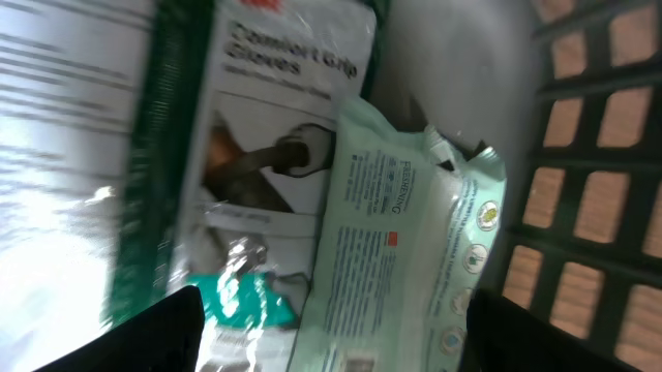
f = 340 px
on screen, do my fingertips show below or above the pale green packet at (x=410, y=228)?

In the image, the fingertips are below the pale green packet at (x=410, y=228).

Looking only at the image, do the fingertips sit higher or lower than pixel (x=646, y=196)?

The fingertips are lower in the image.

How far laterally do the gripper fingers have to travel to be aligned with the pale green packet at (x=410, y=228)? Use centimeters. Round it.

3 centimeters to the right, roughly.

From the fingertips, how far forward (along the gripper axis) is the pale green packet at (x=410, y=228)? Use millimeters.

Roughly 38 millimeters ahead of the tips.

